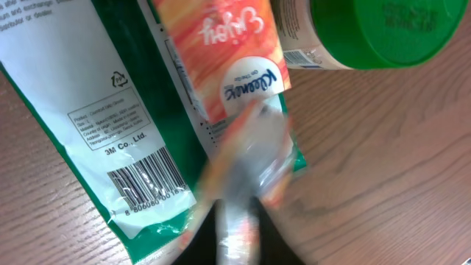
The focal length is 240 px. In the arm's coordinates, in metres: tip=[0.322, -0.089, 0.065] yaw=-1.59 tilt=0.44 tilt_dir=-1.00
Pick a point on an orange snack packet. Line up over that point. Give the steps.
Orange snack packet: at (221, 30)
Where the gripper would land: (198, 169)
Offset right in the image ≈ 0.006 m
Offset up in the image ≈ 0.077 m
Image right, in the arm's axes = (cos(yaw), sin(yaw)) = (cos(-1.59), sin(-1.59)) = (-0.019, -1.000)
Image up, in the arm's axes = (-sin(yaw), cos(yaw)) = (1.000, -0.019)
Move = offset right × image right + offset up × image up = 0.006 × (-0.019, -1.000) + 0.077 × (1.000, -0.019) = (0.077, -0.007) m
Target = tip + move = (0.322, -0.089) + (0.077, -0.007) = (0.399, -0.096) m
Distance to move = √(0.077² + (-0.007)²) = 0.077 m
Lined up before the move (within 0.02 m)? 0.077 ≥ 0.02, so no
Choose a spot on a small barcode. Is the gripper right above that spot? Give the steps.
Small barcode: at (148, 181)
Where the gripper would land: (198, 169)
Offset right in the image ≈ -0.030 m
Offset up in the image ≈ -0.004 m
Image right, in the arm's axes = (cos(yaw), sin(yaw)) = (cos(-1.59), sin(-1.59)) = (-0.019, -1.000)
Image up, in the arm's axes = (-sin(yaw), cos(yaw)) = (1.000, -0.019)
Move = offset right × image right + offset up × image up = -0.030 × (-0.019, -1.000) + (-0.004) × (1.000, -0.019) = (-0.003, 0.030) m
Target = tip + move = (0.322, -0.089) + (-0.003, 0.030) = (0.319, -0.059) m
Distance to move = √((-0.003)² + 0.030²) = 0.030 m
Lined up (within 0.02 m)? 0.030 ≥ 0.02, so no
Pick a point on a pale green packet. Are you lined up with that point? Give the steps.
Pale green packet: at (97, 80)
Where the gripper would land: (198, 169)
Offset right in the image ≈ -0.051 m
Offset up in the image ≈ 0.055 m
Image right, in the arm's axes = (cos(yaw), sin(yaw)) = (cos(-1.59), sin(-1.59)) = (-0.019, -1.000)
Image up, in the arm's axes = (-sin(yaw), cos(yaw)) = (1.000, -0.019)
Move = offset right × image right + offset up × image up = -0.051 × (-0.019, -1.000) + 0.055 × (1.000, -0.019) = (0.056, 0.050) m
Target = tip + move = (0.322, -0.089) + (0.056, 0.050) = (0.378, -0.039) m
Distance to move = √(0.056² + 0.050²) = 0.075 m
Lined up (within 0.02 m)? 0.075 ≥ 0.02, so no
